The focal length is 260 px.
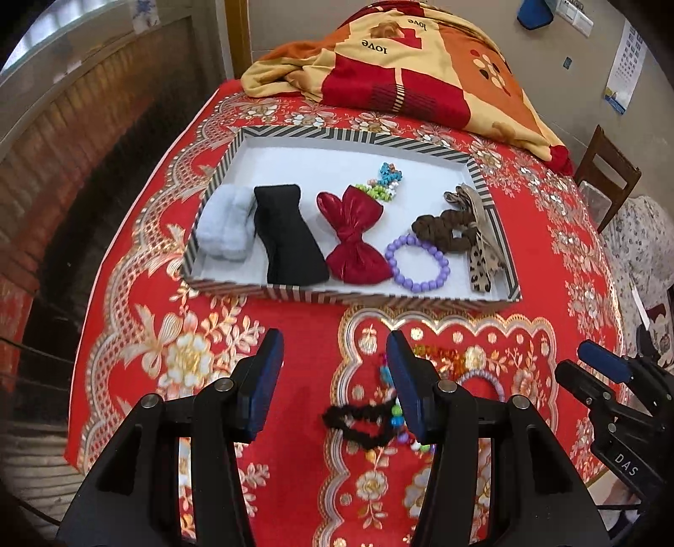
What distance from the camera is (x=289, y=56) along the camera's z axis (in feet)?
1.196

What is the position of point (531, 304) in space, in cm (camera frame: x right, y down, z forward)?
(24.9, 3.6, 25.7)

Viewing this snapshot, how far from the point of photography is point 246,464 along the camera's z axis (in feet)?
0.557

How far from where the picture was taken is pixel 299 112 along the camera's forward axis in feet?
1.245

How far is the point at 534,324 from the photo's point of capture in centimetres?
24.5

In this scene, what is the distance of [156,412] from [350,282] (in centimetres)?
19.8

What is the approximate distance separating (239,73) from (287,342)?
81.8cm

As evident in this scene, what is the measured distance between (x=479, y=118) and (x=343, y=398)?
1.681 feet

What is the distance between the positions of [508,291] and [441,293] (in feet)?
0.264

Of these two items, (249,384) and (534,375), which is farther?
(534,375)

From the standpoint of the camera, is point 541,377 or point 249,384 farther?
point 541,377

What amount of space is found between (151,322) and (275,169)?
0.234 meters

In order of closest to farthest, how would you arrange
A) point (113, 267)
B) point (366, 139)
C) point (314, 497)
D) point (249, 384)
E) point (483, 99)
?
point (249, 384) → point (314, 497) → point (113, 267) → point (366, 139) → point (483, 99)

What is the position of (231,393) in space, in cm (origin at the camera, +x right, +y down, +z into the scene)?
(-3.4, 3.9, 7.5)

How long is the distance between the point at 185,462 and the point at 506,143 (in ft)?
2.390

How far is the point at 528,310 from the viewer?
9.96 inches

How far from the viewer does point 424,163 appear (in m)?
0.338

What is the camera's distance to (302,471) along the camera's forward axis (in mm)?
173

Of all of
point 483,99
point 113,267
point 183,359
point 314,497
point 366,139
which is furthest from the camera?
point 483,99

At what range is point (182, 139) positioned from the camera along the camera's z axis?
0.341m

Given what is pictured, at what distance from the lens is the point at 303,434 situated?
188mm

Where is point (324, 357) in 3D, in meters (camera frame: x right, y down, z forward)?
(-0.008, 0.072, 0.219)

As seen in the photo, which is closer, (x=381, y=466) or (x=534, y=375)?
(x=381, y=466)
